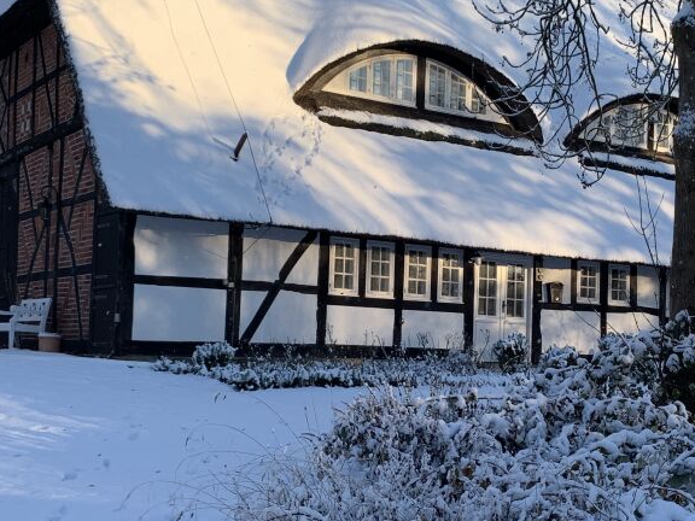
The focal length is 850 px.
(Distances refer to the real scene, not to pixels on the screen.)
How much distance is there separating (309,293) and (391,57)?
15.2ft

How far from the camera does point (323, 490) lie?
367 centimetres

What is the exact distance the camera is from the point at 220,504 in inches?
182

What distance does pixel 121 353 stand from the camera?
39.5 ft

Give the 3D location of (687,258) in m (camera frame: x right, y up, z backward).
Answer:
(1.88, 0.01, -4.62)

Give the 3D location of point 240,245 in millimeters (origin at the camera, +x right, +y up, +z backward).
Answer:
(-1564, 207, -12713)

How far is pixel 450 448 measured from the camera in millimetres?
3695

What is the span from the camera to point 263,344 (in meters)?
13.0

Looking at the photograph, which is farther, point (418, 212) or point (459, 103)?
point (459, 103)

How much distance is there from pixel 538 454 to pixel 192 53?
11.4 m

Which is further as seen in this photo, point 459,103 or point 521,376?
point 459,103

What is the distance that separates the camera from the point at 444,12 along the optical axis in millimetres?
16743

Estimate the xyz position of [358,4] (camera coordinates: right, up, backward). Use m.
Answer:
(0.22, 4.41, -15.10)

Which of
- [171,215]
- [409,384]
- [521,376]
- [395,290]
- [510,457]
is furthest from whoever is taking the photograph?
[395,290]

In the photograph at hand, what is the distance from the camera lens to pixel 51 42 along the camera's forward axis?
1439cm

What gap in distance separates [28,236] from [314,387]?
6.90m

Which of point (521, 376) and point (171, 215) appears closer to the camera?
point (521, 376)

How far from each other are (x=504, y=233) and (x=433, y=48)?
11.9ft

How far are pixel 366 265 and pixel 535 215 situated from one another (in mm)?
3132

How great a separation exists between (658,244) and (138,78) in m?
9.34

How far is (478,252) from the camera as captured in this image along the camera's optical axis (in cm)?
1452

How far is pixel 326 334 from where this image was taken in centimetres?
1341

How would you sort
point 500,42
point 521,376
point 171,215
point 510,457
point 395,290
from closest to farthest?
1. point 510,457
2. point 521,376
3. point 171,215
4. point 395,290
5. point 500,42
